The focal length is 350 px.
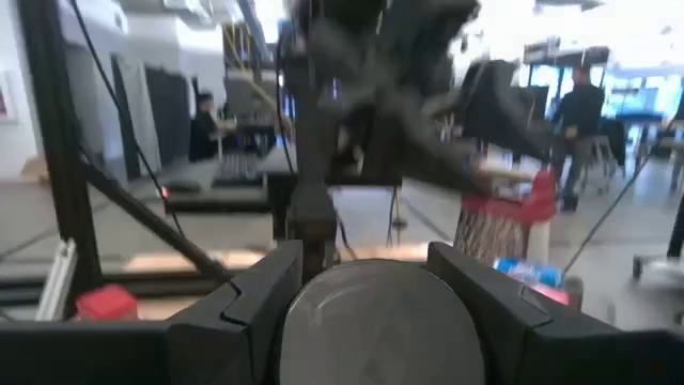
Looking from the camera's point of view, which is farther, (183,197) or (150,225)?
(183,197)

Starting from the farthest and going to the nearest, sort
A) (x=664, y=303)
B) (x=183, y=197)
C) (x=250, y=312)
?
(x=664, y=303) > (x=183, y=197) > (x=250, y=312)

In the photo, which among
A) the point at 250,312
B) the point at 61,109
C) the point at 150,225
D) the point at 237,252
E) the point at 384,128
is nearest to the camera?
the point at 250,312

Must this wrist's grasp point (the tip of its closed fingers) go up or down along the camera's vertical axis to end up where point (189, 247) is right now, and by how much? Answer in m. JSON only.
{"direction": "down", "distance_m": 0.065}

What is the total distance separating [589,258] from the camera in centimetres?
275.3

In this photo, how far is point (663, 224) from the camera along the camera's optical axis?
3536 mm

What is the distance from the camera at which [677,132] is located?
152.38 inches

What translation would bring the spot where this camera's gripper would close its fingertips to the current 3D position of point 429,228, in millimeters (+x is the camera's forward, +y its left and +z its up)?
(3107, -818, -288)

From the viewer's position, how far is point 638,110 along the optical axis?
3891 mm

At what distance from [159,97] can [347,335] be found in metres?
4.39

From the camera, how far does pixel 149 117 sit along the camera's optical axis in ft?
12.31

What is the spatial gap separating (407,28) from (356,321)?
21.9 cm

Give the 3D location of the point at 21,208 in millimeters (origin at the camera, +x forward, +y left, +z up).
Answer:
(3299, 3055, -122)

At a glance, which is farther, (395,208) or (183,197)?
(395,208)

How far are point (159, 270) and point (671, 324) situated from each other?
2.60 meters

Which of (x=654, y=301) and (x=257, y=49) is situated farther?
(x=257, y=49)

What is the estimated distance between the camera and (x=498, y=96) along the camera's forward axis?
249 mm

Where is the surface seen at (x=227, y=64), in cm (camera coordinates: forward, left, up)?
(397.1, 129.6, 150.1)

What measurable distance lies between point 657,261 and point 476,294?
3.24m

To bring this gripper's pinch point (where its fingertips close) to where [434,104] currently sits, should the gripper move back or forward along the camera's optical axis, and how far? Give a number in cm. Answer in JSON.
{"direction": "forward", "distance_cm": 14.1}

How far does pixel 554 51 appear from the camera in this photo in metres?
3.68

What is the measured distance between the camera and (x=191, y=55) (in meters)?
3.95

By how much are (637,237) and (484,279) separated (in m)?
4.15

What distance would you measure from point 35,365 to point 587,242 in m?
3.78

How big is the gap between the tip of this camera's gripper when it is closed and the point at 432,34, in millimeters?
186

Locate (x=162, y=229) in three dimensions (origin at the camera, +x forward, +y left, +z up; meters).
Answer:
(0.539, 0.276, -0.053)

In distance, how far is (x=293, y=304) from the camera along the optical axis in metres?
0.07
